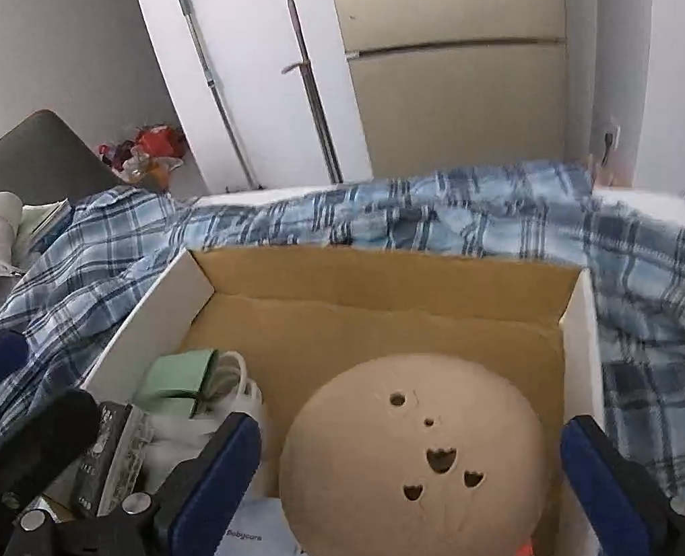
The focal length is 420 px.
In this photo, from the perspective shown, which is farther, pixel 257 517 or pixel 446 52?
pixel 446 52

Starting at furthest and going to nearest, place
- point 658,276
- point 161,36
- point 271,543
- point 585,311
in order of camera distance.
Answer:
point 161,36, point 658,276, point 585,311, point 271,543

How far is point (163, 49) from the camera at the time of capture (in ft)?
4.730

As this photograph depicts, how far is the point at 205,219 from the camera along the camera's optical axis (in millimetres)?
360

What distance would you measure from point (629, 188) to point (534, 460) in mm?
1284

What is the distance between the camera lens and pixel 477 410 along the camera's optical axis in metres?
0.114

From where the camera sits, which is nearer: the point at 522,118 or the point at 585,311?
the point at 585,311

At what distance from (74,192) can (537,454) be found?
1.080 m

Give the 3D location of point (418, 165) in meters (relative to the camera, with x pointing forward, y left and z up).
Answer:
(1.073, -0.198, 0.303)

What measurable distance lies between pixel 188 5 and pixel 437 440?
5.789ft

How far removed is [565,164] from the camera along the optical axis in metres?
0.311

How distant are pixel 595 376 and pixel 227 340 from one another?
0.664ft

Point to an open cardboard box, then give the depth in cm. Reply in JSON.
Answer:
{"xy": [584, 366], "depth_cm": 14.4}

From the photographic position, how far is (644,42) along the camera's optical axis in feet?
2.440

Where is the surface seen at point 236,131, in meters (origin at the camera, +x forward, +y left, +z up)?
(1.678, 0.474, 0.630)

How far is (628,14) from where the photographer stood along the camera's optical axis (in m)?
0.787

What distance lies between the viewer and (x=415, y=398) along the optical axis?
123 mm

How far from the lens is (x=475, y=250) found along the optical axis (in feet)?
0.831
